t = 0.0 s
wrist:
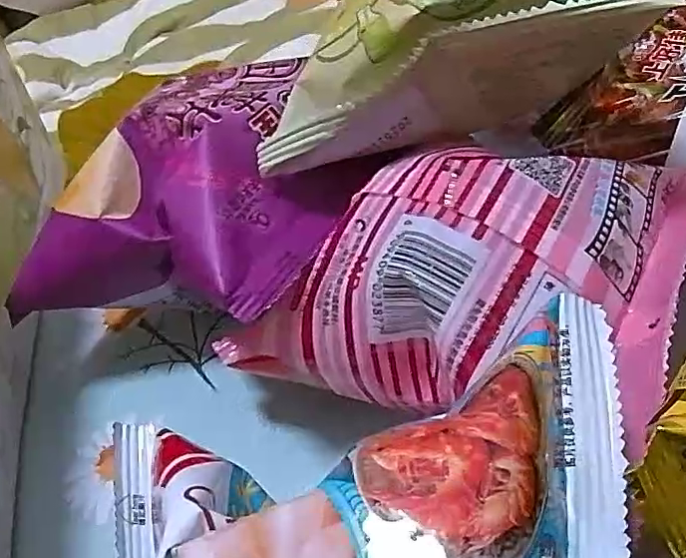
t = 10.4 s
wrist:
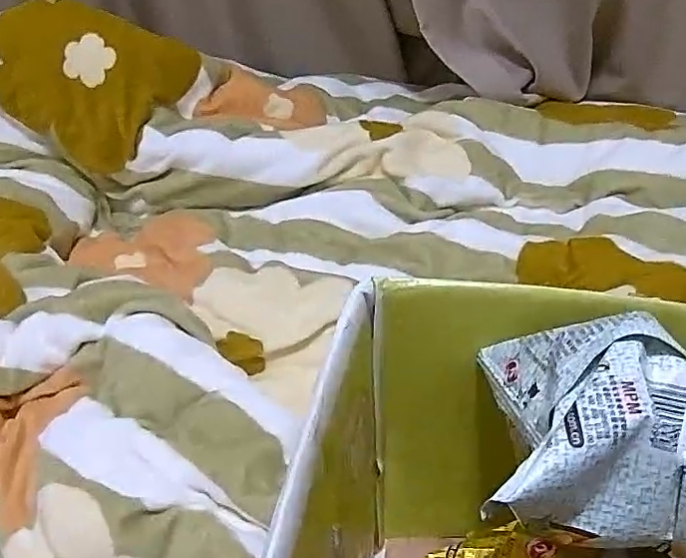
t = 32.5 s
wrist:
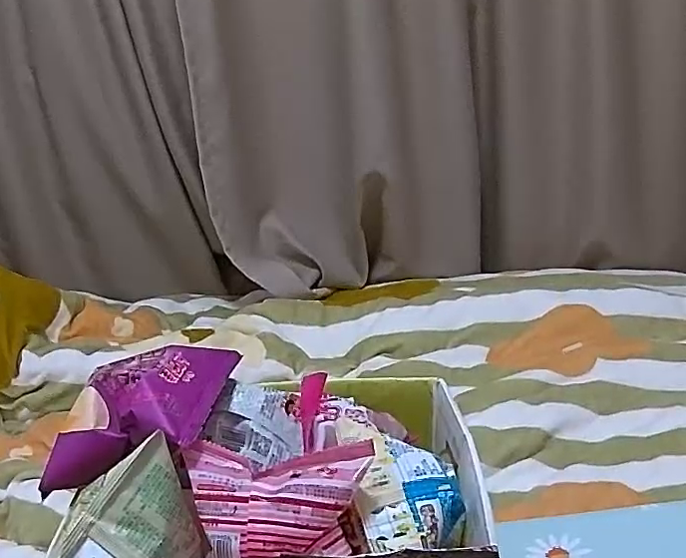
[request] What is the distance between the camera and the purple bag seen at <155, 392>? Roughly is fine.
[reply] 42 centimeters
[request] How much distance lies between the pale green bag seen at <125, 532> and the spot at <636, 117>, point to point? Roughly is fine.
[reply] 149 centimeters
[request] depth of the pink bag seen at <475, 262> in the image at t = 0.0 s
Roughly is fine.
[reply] 17 centimeters
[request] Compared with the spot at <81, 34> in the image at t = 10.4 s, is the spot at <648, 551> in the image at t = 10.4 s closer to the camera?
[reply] yes
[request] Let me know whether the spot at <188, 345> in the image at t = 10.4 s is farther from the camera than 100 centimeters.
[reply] no
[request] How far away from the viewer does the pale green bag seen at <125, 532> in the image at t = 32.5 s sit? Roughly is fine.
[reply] 38 centimeters
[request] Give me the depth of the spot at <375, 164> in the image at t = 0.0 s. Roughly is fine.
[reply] 20 centimeters
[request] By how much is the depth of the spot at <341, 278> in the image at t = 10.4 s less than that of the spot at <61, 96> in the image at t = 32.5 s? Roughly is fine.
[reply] 73 centimeters
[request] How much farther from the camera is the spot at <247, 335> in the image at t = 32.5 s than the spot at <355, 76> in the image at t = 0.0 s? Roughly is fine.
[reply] 114 centimeters
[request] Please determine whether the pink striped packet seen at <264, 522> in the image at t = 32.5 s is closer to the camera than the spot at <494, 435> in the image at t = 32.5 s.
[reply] yes
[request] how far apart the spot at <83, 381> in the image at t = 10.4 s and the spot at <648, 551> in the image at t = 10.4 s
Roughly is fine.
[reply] 55 centimeters
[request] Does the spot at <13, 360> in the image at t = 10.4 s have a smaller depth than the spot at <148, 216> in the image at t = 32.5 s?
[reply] yes
